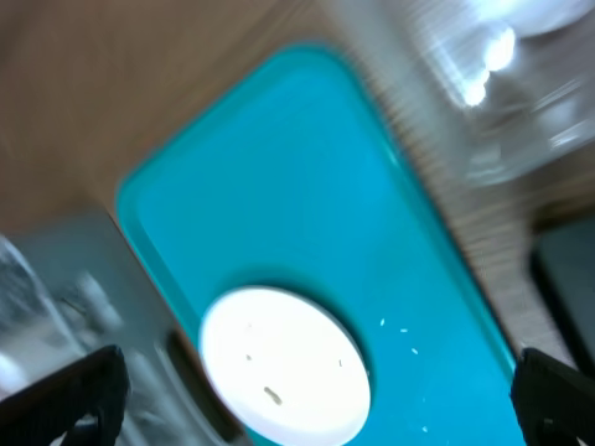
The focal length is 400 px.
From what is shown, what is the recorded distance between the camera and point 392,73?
298mm

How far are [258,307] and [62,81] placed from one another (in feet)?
1.081

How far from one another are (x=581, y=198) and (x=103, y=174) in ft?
1.531

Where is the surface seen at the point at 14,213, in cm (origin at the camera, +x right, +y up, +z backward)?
(-38.9, 1.3, -57.1)

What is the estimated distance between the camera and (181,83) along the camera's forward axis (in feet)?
1.265

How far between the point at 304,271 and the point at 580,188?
0.235m

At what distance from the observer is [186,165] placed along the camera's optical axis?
1.342 ft

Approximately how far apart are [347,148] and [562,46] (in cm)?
16.1

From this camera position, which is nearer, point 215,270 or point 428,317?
point 428,317

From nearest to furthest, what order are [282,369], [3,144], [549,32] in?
[549,32]
[282,369]
[3,144]

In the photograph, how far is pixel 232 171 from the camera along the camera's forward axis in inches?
15.24

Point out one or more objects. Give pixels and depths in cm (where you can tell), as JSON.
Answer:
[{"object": "large white plate", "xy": [285, 364], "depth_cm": 42.4}, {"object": "teal tray", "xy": [296, 186], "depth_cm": 36.2}, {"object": "clear tub", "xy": [521, 86]}]

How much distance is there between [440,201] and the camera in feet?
1.022

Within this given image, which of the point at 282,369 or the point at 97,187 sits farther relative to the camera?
the point at 97,187

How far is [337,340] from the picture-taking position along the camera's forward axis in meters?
0.384

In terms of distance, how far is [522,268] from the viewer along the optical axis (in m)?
0.299

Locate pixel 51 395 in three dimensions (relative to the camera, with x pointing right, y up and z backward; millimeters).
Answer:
(-43, -30, -72)

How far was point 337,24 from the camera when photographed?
30.5 centimetres
